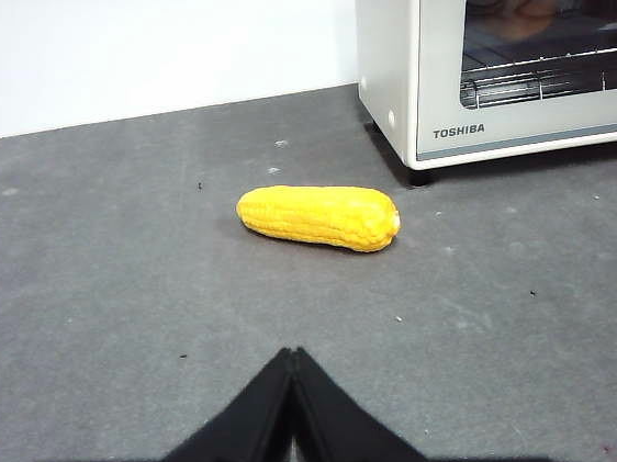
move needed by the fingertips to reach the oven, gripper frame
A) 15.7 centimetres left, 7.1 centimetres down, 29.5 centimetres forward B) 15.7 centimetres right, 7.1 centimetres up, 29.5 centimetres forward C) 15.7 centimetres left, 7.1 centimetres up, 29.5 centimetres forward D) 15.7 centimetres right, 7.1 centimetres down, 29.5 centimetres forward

B

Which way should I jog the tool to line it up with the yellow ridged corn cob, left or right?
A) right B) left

A

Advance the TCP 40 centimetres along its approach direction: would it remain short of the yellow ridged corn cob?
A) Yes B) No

B

